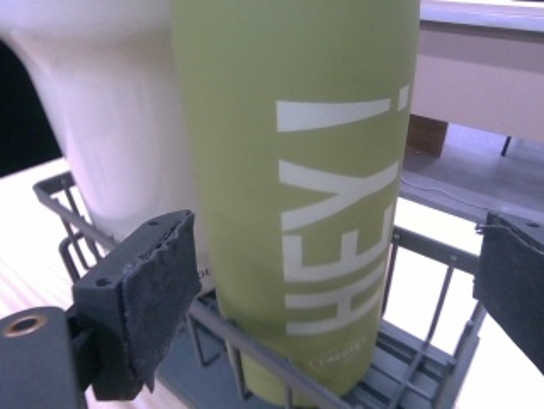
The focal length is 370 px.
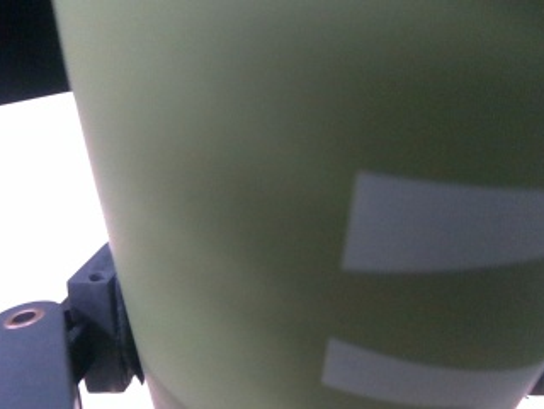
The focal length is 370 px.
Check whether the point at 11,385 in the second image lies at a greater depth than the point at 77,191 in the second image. No
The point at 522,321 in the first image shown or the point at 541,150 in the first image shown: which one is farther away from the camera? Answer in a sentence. Of the point at 522,321 in the first image shown and the point at 541,150 in the first image shown, the one sitting further away is the point at 541,150 in the first image shown.
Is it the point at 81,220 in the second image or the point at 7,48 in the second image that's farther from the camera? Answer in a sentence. When the point at 81,220 in the second image and the point at 7,48 in the second image are compared by camera distance, the farther is the point at 7,48 in the second image.
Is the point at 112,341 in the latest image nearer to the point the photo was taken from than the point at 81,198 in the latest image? Yes
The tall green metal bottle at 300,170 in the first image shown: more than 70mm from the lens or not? Yes
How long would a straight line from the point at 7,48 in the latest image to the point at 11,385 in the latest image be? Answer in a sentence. The distance of the point at 7,48 in the latest image from the point at 11,385 in the latest image is about 568mm.
